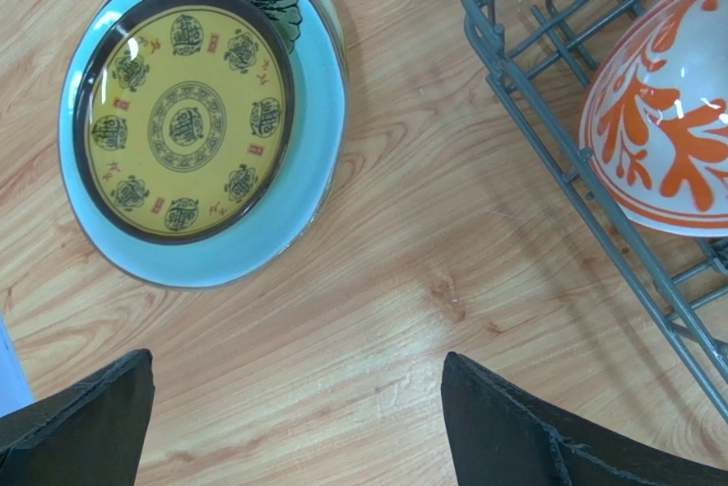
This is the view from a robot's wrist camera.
Q1. Gripper needs to go left or right to reach the dish rack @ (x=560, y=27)?
A1. Right.

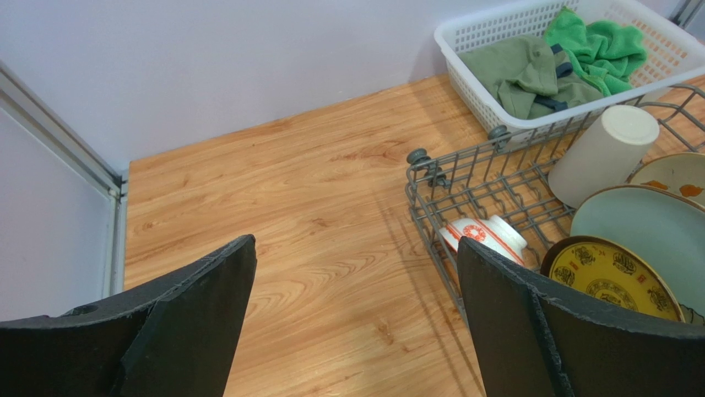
Q2. Gripper needs to go left or right to reach the yellow plate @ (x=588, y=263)?
A2. Right.

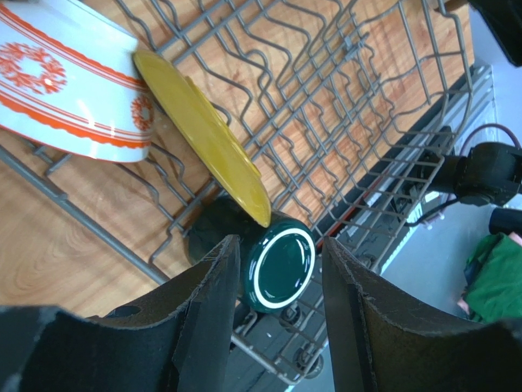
Q3. Gripper needs to go left or right to reach the white bowl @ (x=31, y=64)?
A3. Left.

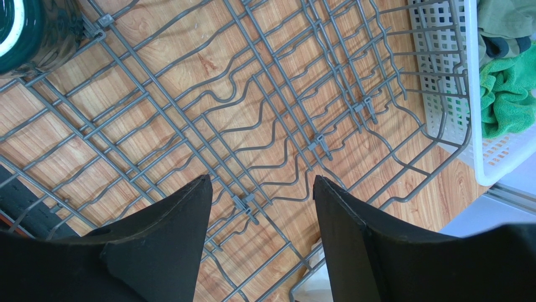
Q4. Gripper needs to go left or right to reach the dark teal mug?
A4. Left.

